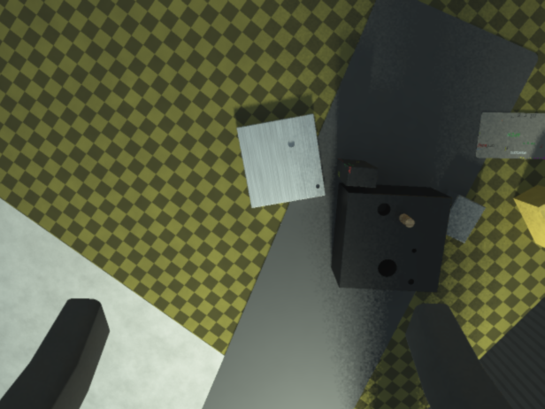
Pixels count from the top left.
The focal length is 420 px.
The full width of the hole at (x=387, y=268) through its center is 0.022 m.
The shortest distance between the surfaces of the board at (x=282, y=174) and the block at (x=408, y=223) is 0.017 m.
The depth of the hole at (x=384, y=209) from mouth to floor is 0.018 m.
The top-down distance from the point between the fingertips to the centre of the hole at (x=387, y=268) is 0.182 m.
